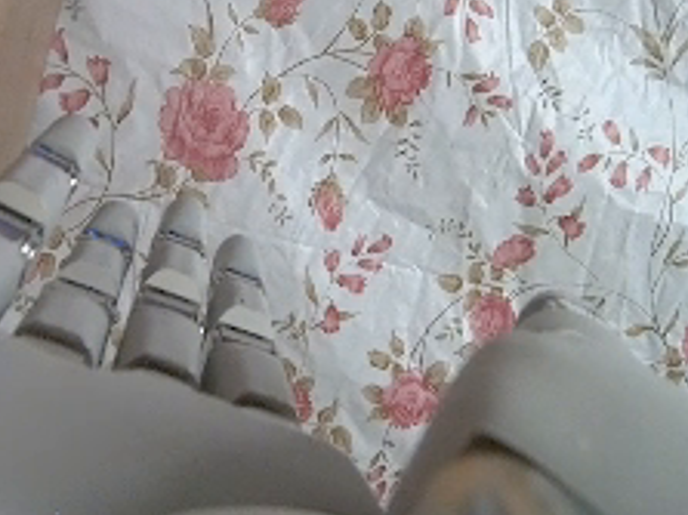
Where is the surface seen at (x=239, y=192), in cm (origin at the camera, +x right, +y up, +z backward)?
(-9.5, 5.3, -59.3)

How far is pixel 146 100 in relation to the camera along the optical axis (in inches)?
21.87

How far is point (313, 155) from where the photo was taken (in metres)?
0.61

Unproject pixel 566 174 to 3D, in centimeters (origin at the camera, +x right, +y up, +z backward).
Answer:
(19.5, 7.3, -67.1)

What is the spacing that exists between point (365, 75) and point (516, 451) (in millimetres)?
575

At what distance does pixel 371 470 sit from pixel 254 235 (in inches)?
9.64

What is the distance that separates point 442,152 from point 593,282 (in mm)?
191

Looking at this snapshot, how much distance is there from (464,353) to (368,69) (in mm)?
265

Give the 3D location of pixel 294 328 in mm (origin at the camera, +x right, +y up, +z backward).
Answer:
(-50, -59, -632)

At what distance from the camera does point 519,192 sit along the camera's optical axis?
66.5 cm

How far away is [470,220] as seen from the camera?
661 millimetres

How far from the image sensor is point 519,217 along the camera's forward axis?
67.1cm

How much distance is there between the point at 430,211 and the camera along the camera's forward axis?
65.0 cm

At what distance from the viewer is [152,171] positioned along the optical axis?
57.0 cm

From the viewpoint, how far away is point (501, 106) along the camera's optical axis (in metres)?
0.64

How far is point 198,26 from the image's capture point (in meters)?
0.56
